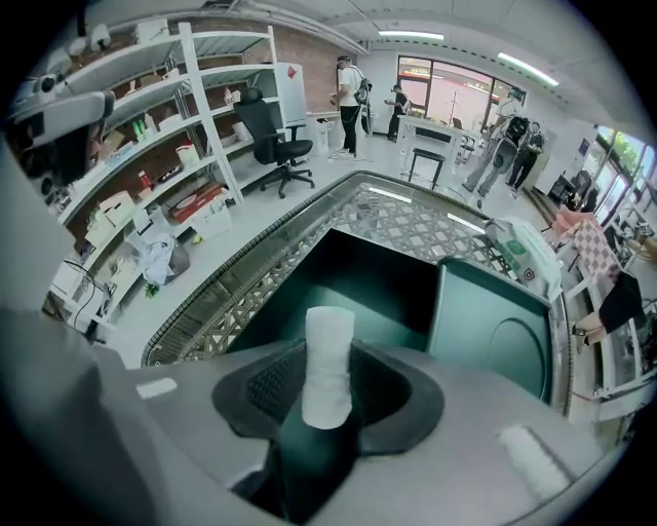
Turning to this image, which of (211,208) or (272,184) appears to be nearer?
(211,208)

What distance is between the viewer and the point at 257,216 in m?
1.483

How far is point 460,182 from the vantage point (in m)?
1.955

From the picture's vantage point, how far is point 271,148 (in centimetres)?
125.3

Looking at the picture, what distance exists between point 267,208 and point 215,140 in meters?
0.897

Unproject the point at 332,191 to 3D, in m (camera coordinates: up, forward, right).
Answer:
(0.166, 0.346, 0.008)

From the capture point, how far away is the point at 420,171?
2.071 m

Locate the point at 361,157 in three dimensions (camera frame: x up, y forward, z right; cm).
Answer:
(190.1, 247.5, 59.8)

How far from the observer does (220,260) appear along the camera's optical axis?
45.33 inches

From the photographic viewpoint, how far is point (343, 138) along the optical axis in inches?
112.61

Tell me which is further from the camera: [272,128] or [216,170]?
[216,170]

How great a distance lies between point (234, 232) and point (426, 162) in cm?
333.2

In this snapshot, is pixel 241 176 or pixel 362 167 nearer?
pixel 241 176

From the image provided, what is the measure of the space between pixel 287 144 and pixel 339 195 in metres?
1.669

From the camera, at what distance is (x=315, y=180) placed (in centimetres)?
190.6

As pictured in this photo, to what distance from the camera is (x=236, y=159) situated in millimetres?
1835

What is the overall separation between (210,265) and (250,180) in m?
1.194
